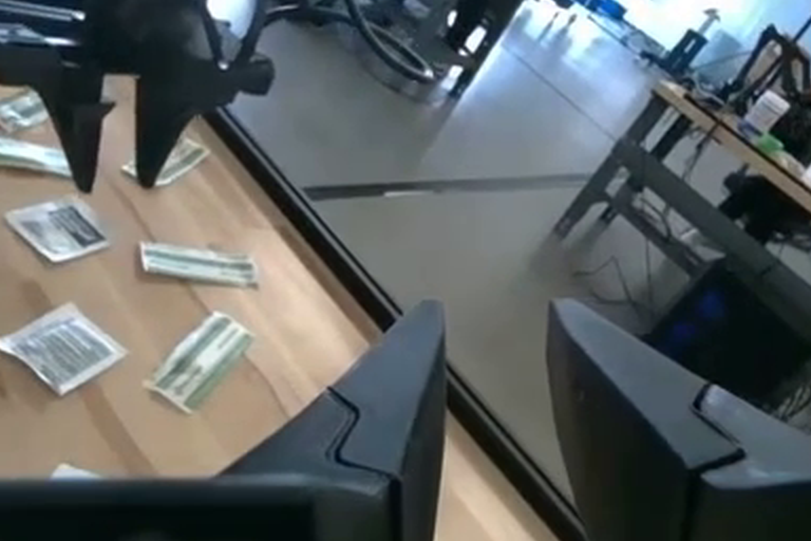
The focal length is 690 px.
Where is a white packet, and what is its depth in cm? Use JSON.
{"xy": [62, 347], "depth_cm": 39.6}
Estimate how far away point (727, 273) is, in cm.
263.2
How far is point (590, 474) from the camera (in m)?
0.086
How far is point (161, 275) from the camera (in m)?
0.484
